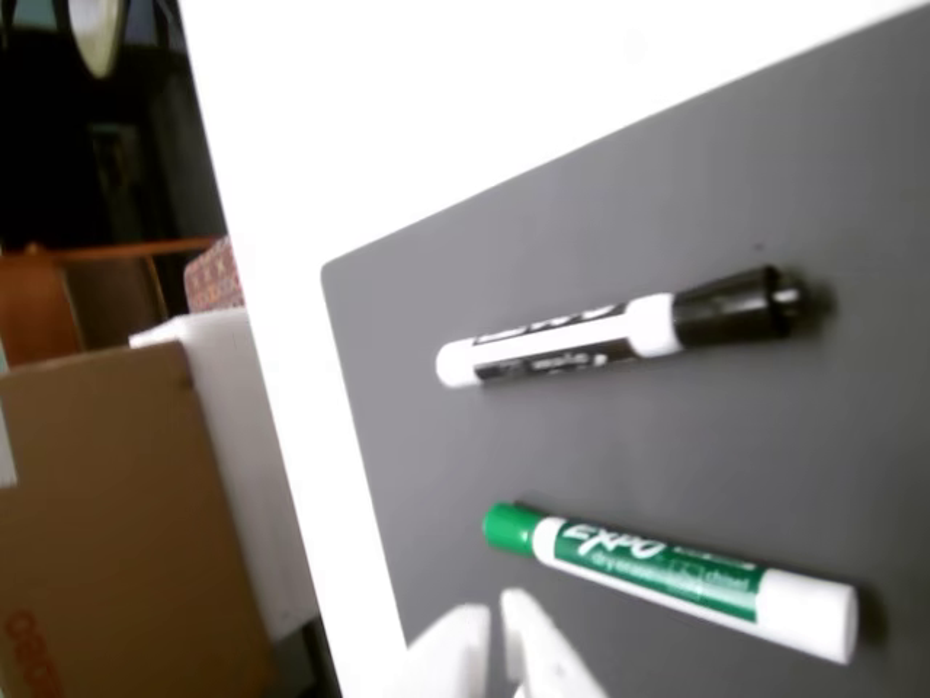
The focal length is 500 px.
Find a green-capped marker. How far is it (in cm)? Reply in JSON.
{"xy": [667, 564], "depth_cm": 15.0}
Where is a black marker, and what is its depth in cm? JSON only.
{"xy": [627, 336], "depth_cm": 14.1}
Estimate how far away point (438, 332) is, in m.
0.225
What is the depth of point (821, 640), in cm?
12.0
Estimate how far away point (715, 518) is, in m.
0.151
